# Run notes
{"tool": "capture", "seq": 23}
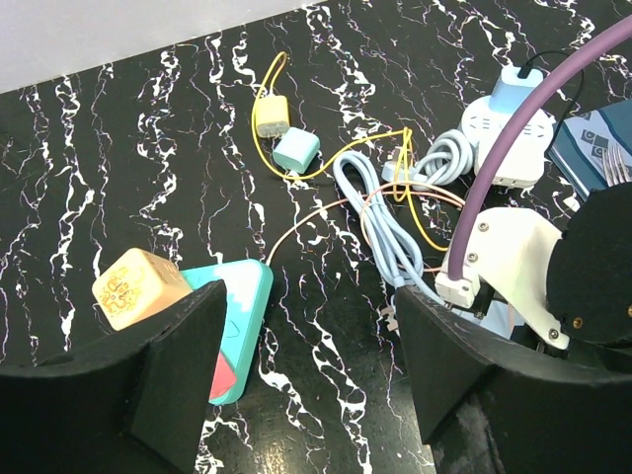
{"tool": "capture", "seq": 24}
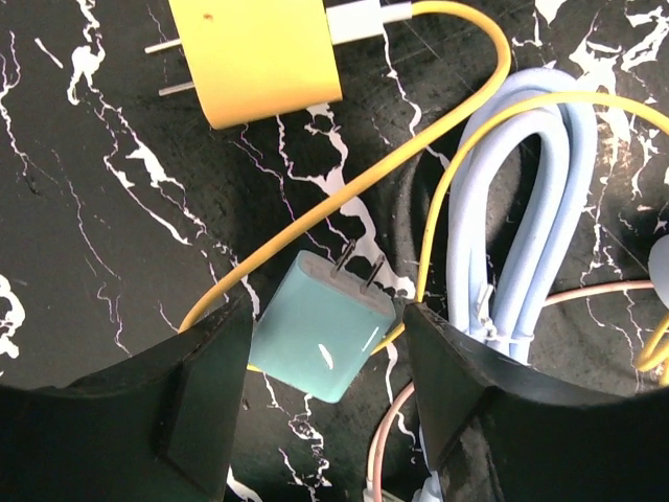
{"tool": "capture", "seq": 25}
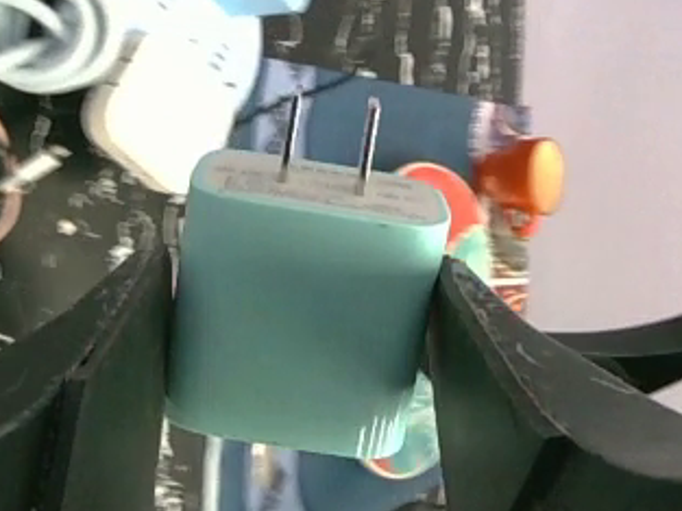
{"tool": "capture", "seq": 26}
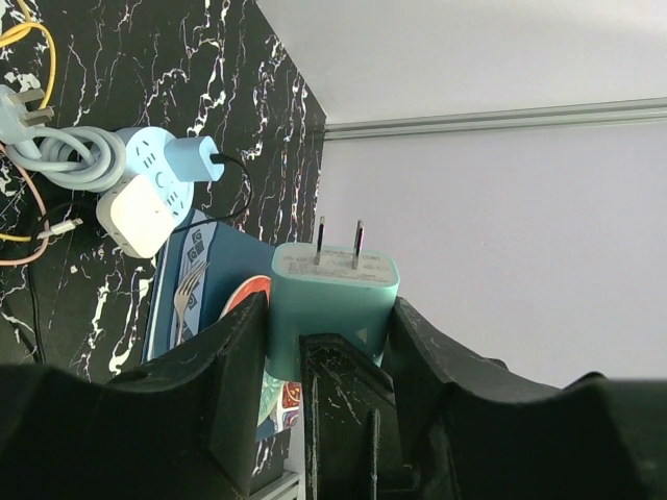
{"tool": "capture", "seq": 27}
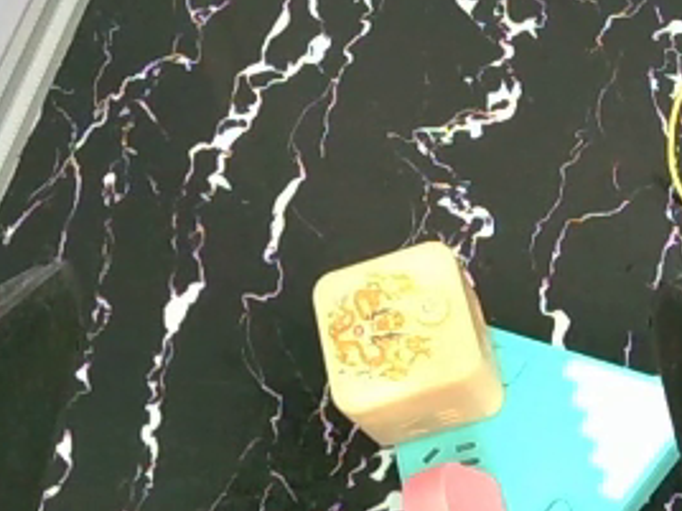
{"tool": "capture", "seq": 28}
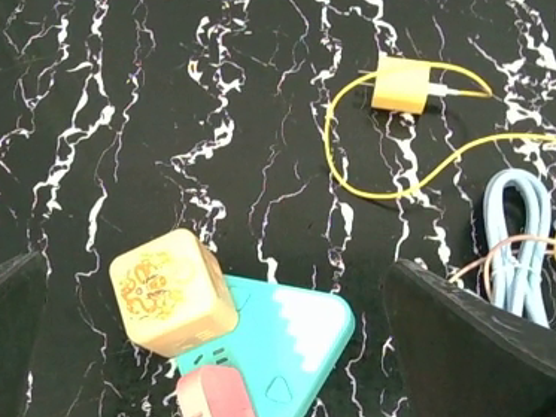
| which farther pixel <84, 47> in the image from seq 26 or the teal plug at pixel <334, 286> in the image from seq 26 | pixel <84, 47> in the image from seq 26 |
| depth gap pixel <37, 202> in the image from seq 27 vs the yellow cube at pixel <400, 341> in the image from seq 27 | 152 mm |
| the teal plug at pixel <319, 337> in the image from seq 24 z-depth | 140 mm |
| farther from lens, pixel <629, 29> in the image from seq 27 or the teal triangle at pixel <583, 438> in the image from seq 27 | pixel <629, 29> in the image from seq 27 |
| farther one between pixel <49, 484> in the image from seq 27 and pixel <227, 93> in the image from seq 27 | pixel <227, 93> in the image from seq 27 |
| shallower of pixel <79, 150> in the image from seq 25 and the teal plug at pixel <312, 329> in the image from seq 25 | the teal plug at pixel <312, 329> in the image from seq 25 |
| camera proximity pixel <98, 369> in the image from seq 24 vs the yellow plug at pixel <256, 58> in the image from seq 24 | the yellow plug at pixel <256, 58> in the image from seq 24 |
